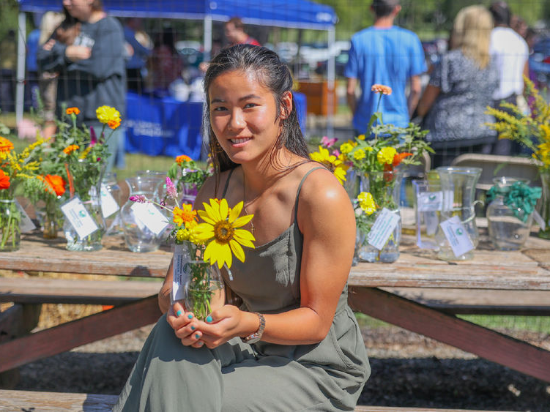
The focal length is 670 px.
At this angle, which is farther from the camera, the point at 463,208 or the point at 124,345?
the point at 124,345

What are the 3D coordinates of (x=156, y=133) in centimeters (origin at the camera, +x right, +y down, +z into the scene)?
(-135, -83, 765)

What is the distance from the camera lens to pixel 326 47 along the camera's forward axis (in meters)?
15.0

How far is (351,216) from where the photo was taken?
169 cm

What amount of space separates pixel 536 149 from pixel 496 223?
35cm

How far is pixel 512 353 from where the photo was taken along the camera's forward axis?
91.2 inches

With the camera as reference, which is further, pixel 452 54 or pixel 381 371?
pixel 452 54

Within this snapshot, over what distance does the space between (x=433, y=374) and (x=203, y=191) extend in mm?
1783

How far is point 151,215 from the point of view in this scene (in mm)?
2080

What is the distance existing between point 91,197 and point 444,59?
2.76 meters

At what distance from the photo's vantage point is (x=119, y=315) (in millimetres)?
2455

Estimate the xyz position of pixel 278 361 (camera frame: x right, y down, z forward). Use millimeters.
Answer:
(9, 401, 1733)

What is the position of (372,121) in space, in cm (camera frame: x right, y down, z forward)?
(33, -29, 232)

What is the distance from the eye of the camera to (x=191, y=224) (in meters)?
1.48

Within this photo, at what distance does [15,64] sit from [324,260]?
356 inches

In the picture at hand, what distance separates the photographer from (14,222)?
224cm

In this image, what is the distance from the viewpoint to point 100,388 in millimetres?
3082

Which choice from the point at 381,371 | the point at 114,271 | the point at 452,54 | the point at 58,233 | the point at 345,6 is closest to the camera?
the point at 114,271

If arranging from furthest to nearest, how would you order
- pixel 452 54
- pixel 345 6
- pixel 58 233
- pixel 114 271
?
pixel 345 6, pixel 452 54, pixel 58 233, pixel 114 271

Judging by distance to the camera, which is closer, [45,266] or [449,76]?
[45,266]

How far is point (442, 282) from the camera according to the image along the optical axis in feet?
6.70

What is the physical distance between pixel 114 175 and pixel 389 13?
8.31 feet

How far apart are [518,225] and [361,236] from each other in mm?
585
